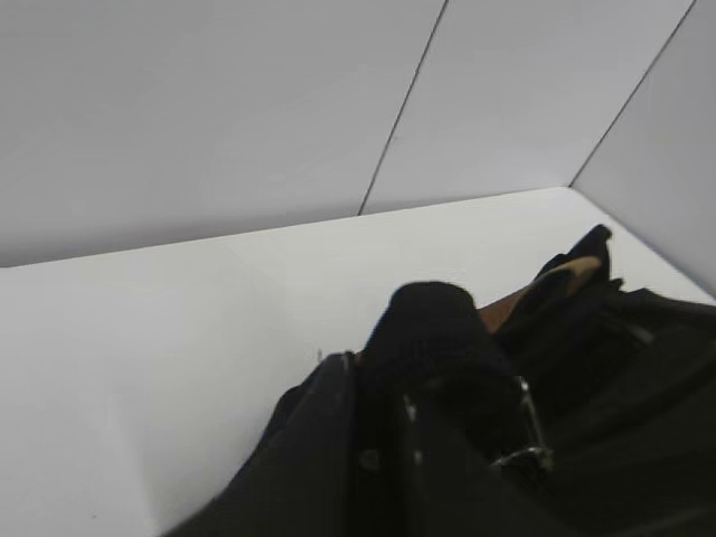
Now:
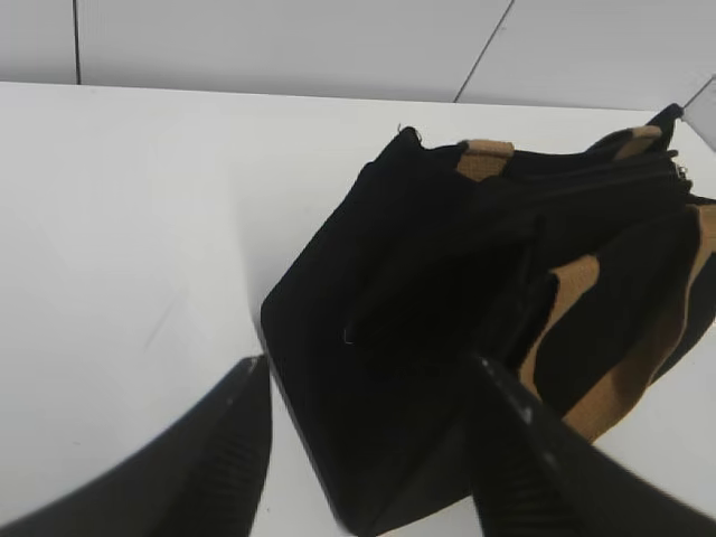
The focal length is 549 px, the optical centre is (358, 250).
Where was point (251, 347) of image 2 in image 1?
out of view
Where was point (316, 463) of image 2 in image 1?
out of view
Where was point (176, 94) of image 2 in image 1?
[34, 272]
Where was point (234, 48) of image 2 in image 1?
[103, 205]
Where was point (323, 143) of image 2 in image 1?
[225, 295]
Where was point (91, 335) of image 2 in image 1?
out of view
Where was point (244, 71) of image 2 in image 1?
[119, 226]
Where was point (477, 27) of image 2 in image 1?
[371, 141]
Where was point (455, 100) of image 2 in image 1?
[360, 211]
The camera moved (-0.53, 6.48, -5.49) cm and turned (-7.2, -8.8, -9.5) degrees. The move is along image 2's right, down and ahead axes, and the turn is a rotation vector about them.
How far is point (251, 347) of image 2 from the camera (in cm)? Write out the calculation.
Same point in image 1: out of view, so can't triangulate
Estimated depth ≈ 33.1 cm
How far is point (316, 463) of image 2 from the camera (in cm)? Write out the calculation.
Same point in image 1: out of view, so can't triangulate
Estimated depth ≈ 30.1 cm
